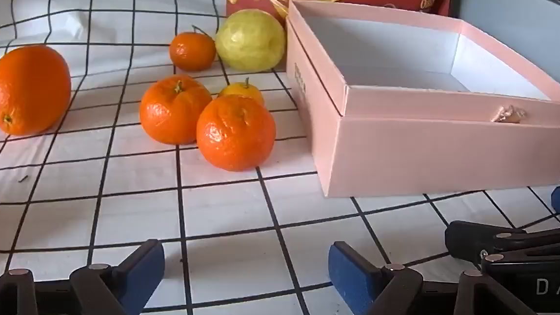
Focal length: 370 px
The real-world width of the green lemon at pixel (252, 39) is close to 6.3 centimeters.
